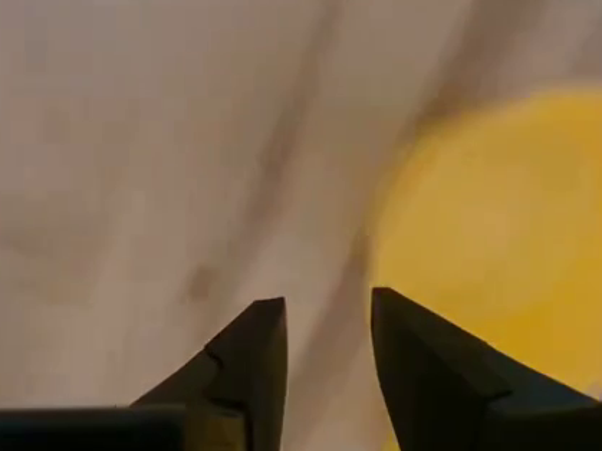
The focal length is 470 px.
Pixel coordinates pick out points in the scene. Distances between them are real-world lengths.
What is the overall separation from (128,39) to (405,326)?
0.416ft

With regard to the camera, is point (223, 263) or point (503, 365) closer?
point (503, 365)

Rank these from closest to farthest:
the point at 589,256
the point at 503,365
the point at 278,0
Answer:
the point at 503,365
the point at 278,0
the point at 589,256

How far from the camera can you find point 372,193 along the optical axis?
183 mm

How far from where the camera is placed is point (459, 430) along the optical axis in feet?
0.214

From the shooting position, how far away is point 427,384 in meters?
0.075

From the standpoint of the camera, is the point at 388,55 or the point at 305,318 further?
the point at 305,318

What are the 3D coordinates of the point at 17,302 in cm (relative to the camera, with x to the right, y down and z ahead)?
(-11.3, 3.1, 17.9)

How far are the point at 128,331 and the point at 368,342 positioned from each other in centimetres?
10.5

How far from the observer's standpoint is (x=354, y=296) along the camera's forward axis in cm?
20.1

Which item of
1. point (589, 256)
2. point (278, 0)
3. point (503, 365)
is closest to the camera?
point (503, 365)

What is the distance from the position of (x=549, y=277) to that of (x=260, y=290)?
0.113 metres

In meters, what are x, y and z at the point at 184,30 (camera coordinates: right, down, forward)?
(-0.038, -0.064, 0.151)

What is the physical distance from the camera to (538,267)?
181mm

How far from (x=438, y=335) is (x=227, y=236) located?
0.115 metres

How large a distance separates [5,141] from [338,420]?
0.188 meters

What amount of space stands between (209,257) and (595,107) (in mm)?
144

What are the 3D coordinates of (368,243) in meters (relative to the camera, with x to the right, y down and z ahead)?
(0.027, 0.007, 0.191)

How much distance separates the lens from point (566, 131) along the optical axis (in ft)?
0.521

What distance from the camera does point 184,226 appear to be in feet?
0.581

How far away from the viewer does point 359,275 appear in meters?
0.197

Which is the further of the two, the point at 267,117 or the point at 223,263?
the point at 223,263

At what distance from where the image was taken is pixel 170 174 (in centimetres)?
16.8
